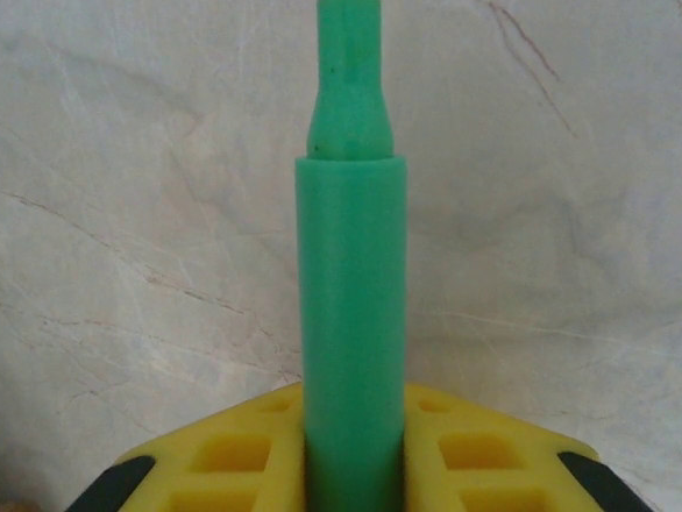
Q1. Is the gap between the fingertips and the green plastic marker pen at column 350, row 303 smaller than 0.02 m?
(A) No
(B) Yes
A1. A

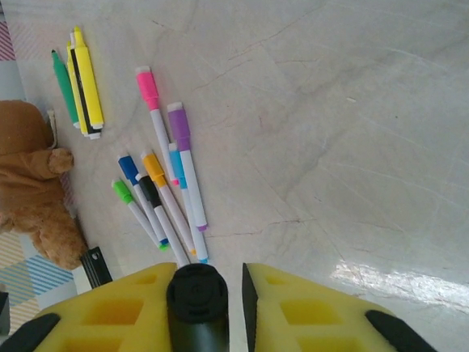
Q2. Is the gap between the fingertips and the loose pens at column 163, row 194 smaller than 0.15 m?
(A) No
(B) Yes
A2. A

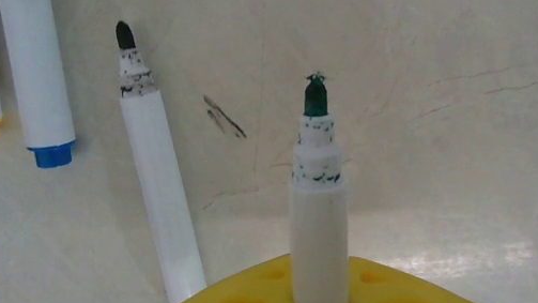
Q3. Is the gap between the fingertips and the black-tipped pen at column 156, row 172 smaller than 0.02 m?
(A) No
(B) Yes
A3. A

